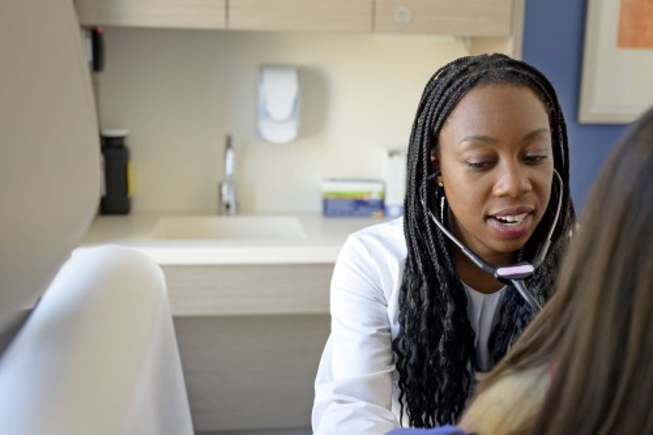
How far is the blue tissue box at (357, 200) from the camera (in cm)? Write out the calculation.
Endpoints: (322, 197), (384, 198)
Actual size: about 20.2 cm
Apparent size = sqrt((384 - 322)^2 + (198 - 197)^2) = 62 px
Focal length: about 830 px
Depth = focal length * actual size / apparent size = 830 * 20.2 / 62 = 270.4 cm
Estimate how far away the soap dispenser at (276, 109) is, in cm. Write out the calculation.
Endpoints: (279, 67), (278, 143)
Actual size: about 24.2 cm
Apparent size = sqrt((279 - 278)^2 + (143 - 67)^2) = 76 px
Depth = focal length * actual size / apparent size = 830 * 24.2 / 76 = 264.3 cm
